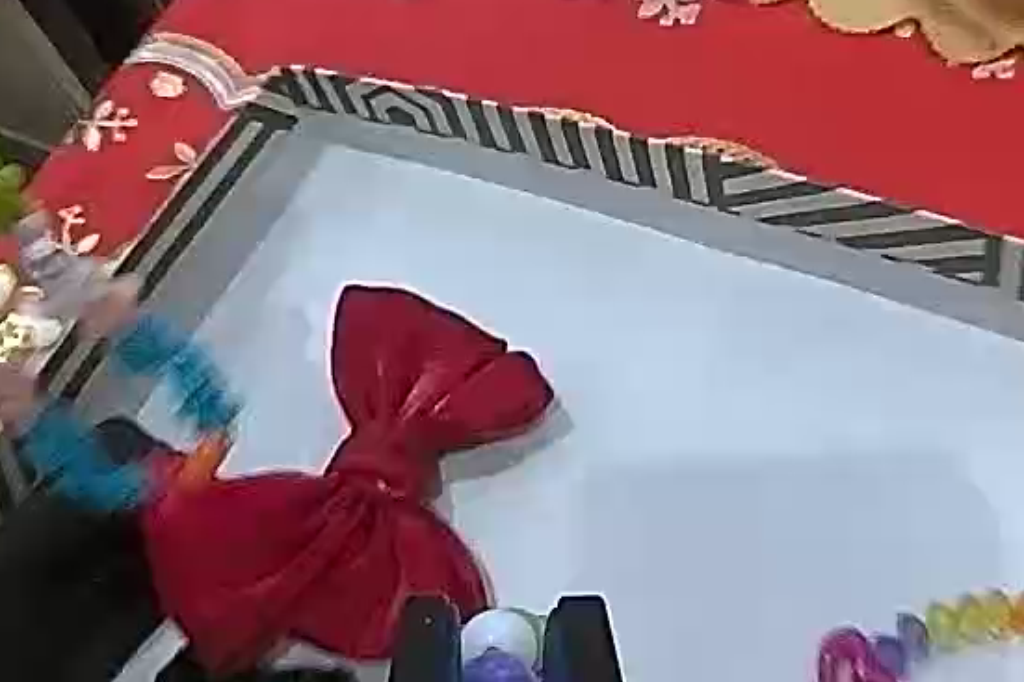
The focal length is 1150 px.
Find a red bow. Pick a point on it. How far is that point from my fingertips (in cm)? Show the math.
Where the fingertips would meet: at (486, 656), depth ~ 12.9 cm
Red bow: at (262, 562), depth ~ 26.3 cm
Ahead = object depth - fingertip depth = 26.3 - 12.9 = 13.4 cm
Right of the fingertips ~ -5.1 cm
Down from the fingertips ~ 1.5 cm
Straight-line distance = sqrt(ahead**2 + right**2 + down**2) = sqrt(13.4**2 + (-5.1)**2 + 1.5**2) = 14.4 cm
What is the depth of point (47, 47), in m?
1.233
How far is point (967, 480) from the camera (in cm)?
24.3
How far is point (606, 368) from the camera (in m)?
0.291
